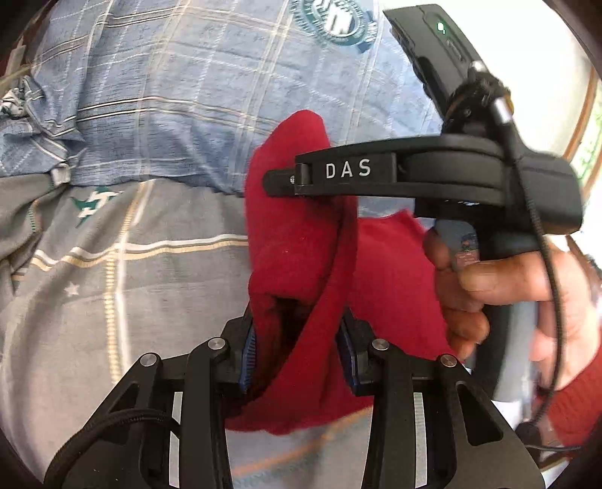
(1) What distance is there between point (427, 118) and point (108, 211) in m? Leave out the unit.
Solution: 0.528
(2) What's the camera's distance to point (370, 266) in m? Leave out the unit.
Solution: 0.244
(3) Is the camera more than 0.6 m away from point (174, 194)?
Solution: No.
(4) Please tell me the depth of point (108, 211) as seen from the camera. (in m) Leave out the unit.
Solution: 0.178
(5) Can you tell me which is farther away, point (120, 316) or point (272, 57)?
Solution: point (272, 57)
